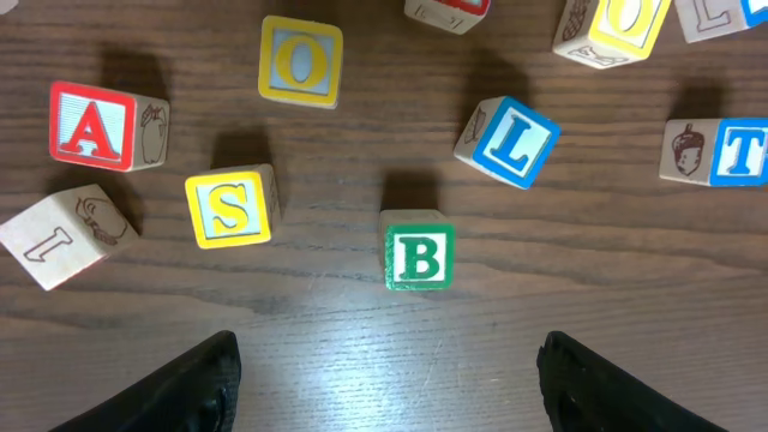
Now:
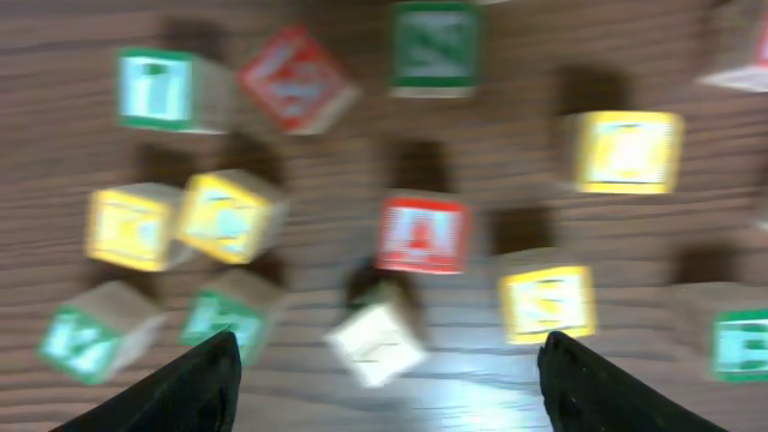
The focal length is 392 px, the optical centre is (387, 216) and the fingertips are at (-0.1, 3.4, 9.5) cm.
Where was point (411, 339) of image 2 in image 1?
[90, 238]
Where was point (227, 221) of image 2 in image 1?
out of view
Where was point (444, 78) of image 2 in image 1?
out of view
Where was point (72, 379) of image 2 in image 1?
out of view
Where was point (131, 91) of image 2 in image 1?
out of view
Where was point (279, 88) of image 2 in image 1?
out of view
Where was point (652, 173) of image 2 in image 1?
[322, 83]
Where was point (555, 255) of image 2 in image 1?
[256, 167]
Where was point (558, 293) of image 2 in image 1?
[239, 198]
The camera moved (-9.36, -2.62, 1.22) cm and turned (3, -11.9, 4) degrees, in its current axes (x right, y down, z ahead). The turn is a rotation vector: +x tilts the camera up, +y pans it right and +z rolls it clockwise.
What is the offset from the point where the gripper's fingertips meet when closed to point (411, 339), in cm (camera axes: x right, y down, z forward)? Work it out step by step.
In image 1: (90, 238)
Lens distortion: small
With the camera's turn undone = (90, 238) rotated by (-3, 11.9, -4) degrees = (204, 271)
Parallax in x = 204 - 411 = -207 px
Pixels from centre = 204 - 387 = -183 px
Depth = (focal length · move right - pixels from centre · move ahead) / parallax = (392 · (-9.36) - (-183) · 1.22) / (-207) = (-3669.12 - (-223.26)) / (-207) = -3445.86 / (-207) = 16.6 cm
Right of the camera = (x - centre x) · depth / focal length = (411 - 387) · 16.6 / 392 = 1.0 cm
Down from the camera = (y - centre y) · depth / focal length = (339 - 216) · 16.6 / 392 = 5.2 cm
Offset = (right, down, depth) - fingertips = (1.0, 5.2, 16.6) - (-0.1, 3.4, 9.5) = (1.1, 1.8, 7.1) cm
Is that point where the fingertips would close? no
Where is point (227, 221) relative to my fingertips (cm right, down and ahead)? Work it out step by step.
In image 1: out of view, so can't triangulate
Estimated depth ≈ 15.7 cm
Right of the camera = (x - centre x) · depth / focal length = (227 - 387) · 15.7 / 392 = -6.4 cm
Down from the camera = (y - centre y) · depth / focal length = (221 - 216) · 15.7 / 392 = 0.2 cm
Offset = (right, down, depth) - fingertips = (-6.4, 0.2, 15.7) - (-0.1, 3.4, 9.5) = (-6.3, -3.2, 6.2) cm
Is that point where the fingertips would close? no
